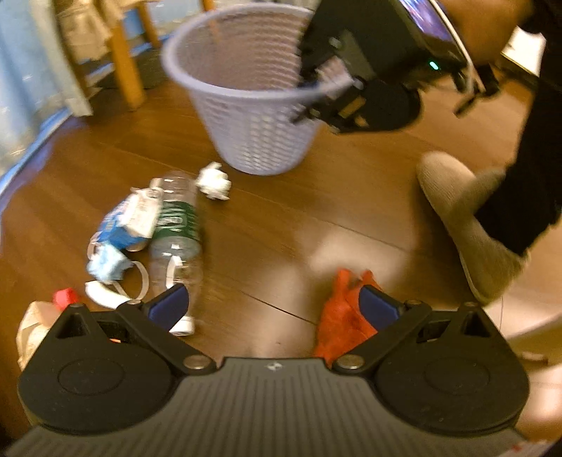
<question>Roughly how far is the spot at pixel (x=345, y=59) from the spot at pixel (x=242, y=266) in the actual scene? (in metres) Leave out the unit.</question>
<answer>0.265</answer>
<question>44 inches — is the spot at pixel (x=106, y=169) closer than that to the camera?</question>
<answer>Yes</answer>
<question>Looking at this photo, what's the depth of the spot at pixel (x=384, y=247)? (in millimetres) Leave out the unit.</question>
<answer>341</answer>
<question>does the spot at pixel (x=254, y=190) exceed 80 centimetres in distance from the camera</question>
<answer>No</answer>
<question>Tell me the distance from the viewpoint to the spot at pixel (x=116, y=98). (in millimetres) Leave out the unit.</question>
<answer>629</answer>
